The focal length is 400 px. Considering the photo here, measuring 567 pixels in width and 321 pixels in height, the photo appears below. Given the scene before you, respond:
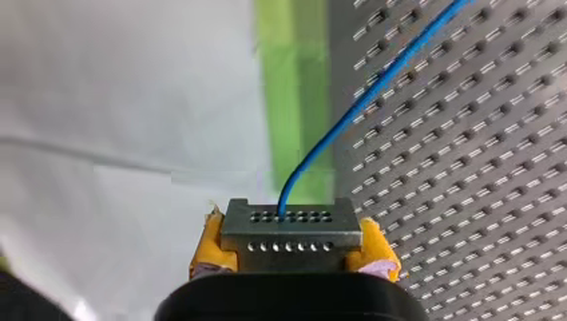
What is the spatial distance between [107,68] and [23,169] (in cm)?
18.0

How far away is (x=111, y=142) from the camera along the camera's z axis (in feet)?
1.229

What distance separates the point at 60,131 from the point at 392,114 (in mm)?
309

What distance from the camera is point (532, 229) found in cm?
29.6

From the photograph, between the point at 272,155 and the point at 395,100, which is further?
the point at 272,155

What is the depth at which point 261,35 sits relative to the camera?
28.3 cm

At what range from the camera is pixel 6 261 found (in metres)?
0.522

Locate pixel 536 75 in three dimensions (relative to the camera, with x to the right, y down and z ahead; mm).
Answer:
(155, -59, 249)

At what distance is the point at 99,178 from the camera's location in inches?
15.75

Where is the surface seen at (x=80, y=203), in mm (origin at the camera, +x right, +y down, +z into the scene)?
(-216, 34, 428)

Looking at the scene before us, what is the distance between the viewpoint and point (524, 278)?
320 millimetres

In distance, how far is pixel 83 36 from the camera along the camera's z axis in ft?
1.076

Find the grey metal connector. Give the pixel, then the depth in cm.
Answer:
(290,234), 13.7 cm

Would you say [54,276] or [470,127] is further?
[54,276]

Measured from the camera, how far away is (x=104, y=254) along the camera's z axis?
1.528ft

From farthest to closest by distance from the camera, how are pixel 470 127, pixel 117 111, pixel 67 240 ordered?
pixel 67 240 > pixel 117 111 > pixel 470 127

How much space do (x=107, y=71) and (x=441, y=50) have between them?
0.855 feet

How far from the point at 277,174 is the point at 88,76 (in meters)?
0.182
